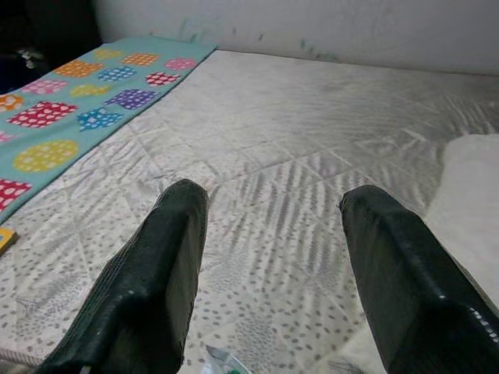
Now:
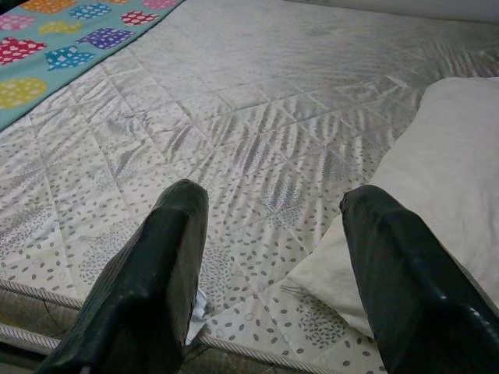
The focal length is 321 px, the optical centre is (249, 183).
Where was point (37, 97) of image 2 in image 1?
[70, 159]
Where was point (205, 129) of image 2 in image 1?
[233, 189]
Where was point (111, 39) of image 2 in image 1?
[137, 100]
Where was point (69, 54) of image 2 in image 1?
[99, 115]
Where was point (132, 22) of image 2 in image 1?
[156, 83]
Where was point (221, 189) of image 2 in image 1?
[255, 253]
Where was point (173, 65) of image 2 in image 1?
[197, 123]
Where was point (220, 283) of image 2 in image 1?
[264, 359]
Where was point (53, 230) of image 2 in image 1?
hidden
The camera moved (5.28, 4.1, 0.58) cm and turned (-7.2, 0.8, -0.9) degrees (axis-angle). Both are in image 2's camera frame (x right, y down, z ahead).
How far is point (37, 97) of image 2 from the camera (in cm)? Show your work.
In image 1: (70, 159)
Lens distortion: small
Corrected for the turn = (70, 159) rotated by (7.2, -0.8, 0.9) degrees = (61, 115)
Parallax in x = 61 - 37 = 24 px
Pixels from centre = 61 - 249 = -188 px
Depth = (focal length * move right - pixels from centre * move ahead) / parallax = (321 * 5.28 - (-188) * 0.58) / 24 = (1694.88 - (-109.04)) / 24 = 1803.92 / 24 = 75.2 cm
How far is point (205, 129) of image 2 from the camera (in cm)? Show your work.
In image 1: (233, 189)
Lens distortion: small
Corrected for the turn = (233, 189) rotated by (7.2, -0.8, 0.9) degrees = (229, 148)
Parallax in x = 229 - 205 = 24 px
Pixels from centre = 229 - 249 = -20 px
Depth = (focal length * move right - pixels from centre * move ahead) / parallax = (321 * 5.28 - (-20) * 0.58) / 24 = (1694.88 - (-11.6)) / 24 = 1706.48 / 24 = 71.1 cm
